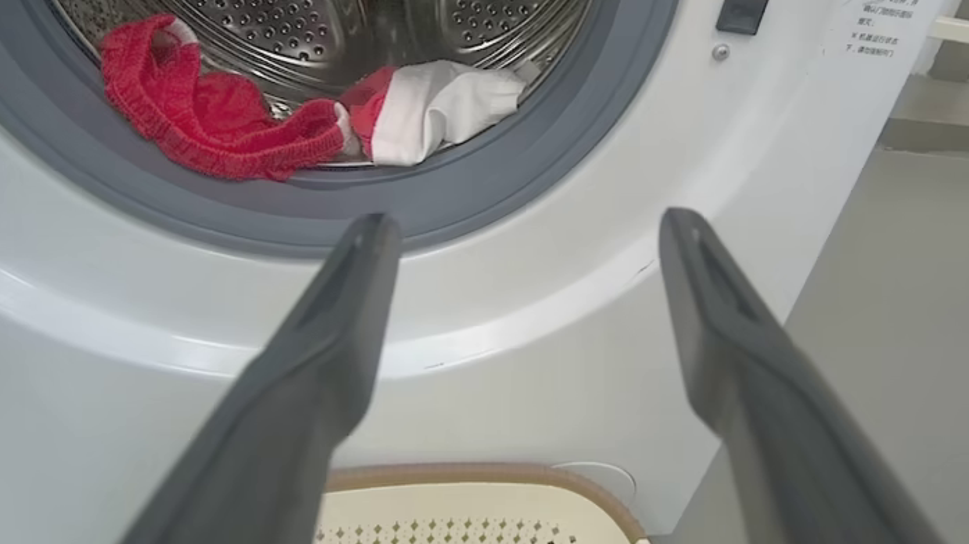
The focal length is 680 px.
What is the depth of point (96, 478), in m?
0.421
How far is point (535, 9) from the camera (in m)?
0.670
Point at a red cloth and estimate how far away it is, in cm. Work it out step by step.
Location: (196, 113)
Edges: (102, 50), (316, 165)
Size in pixels = sqrt((316 - 102)^2 + (165 - 50)^2) = 243 px
True size ≈ 13.3 cm
Depth = focal length * true size / size in pixels = 680 * 13.3 / 243 = 37.2 cm
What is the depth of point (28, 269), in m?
0.349
